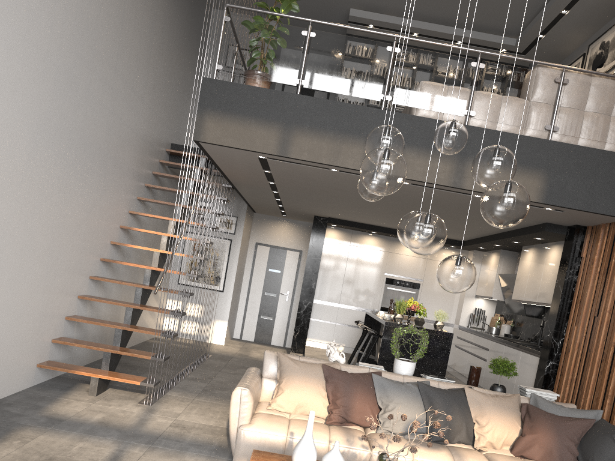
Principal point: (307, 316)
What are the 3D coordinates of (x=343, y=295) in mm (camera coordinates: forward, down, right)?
(9915, -385, 674)

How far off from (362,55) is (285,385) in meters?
3.25

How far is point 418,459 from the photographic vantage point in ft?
11.0

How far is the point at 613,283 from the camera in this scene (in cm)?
520

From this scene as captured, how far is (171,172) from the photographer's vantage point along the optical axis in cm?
863

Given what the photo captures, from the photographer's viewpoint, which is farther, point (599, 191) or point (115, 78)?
point (115, 78)

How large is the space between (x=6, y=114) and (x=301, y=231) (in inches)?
282

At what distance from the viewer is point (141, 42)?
6.43 metres

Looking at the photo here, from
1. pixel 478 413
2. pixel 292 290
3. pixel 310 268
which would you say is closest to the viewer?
pixel 478 413

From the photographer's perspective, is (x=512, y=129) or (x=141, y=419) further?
(x=512, y=129)

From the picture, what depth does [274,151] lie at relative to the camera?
5.07 meters

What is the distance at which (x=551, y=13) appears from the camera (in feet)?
24.1

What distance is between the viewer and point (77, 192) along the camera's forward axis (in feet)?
17.8

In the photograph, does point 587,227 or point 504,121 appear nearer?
point 504,121

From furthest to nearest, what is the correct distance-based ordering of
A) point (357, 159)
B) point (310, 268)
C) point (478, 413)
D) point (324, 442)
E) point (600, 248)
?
point (310, 268) → point (600, 248) → point (357, 159) → point (478, 413) → point (324, 442)

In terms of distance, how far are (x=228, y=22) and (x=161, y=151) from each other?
3.22 meters

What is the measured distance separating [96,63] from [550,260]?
19.1 feet

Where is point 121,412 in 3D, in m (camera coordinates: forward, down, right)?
(4.89, 0.90, -1.73)

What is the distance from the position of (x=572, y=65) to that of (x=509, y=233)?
10.6 ft

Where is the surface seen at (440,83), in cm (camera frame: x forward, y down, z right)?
(510, -226, 129)

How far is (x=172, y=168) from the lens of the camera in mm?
8494

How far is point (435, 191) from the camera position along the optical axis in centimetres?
544

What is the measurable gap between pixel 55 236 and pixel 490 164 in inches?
164
